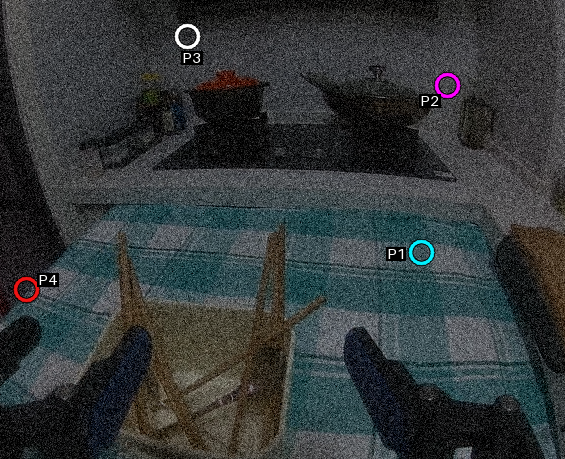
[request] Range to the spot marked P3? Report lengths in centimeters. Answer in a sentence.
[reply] It's 94.9 cm away.
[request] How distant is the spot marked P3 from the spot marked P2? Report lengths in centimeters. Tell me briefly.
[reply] Around 97.2 cm.
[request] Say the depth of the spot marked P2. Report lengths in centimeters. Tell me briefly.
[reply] Roughly 89.6 cm from the viewpoint.
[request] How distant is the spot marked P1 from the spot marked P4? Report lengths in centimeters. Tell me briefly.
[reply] About 146.3 cm, straight-line.
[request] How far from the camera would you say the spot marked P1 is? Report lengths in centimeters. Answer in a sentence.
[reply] It's roughly 49.7 cm from the lens.
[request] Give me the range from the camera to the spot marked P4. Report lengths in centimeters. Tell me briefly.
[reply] Looks like 97.3 cm.
